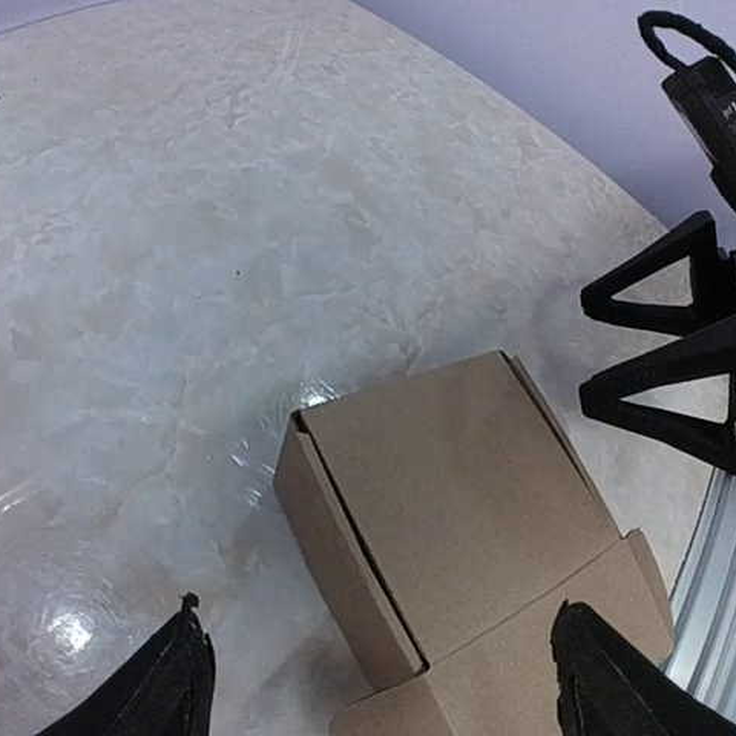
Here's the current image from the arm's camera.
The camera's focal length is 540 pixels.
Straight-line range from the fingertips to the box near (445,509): 10.1 centimetres.
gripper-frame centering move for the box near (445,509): Right by 2.5 centimetres / down by 4.3 centimetres.
